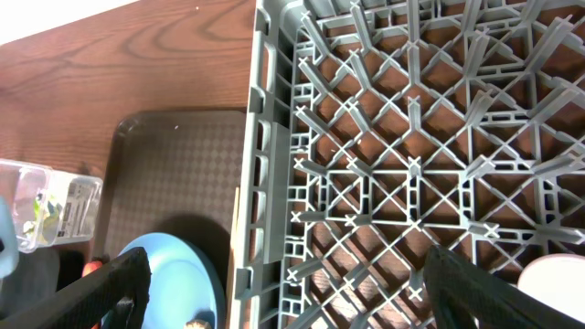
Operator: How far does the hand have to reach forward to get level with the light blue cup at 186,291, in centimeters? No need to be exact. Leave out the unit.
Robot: 23
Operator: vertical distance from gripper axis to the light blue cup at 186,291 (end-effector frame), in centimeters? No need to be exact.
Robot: 27 down
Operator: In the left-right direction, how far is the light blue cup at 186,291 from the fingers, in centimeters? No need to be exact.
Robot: 15 to the left
